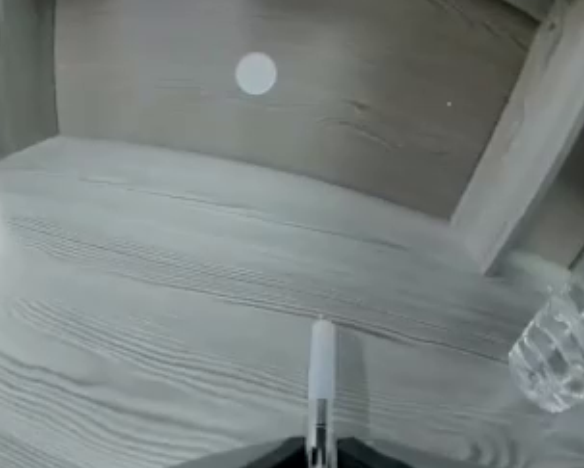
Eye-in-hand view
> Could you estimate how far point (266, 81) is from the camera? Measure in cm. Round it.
35 cm
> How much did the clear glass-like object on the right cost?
The photo can't show what it cost, so I can't tell.
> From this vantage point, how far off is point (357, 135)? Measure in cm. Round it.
37 cm
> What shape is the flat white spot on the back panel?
It is round, like a circle.
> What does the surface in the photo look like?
It is a pale grey surface with a wood-grain pattern.
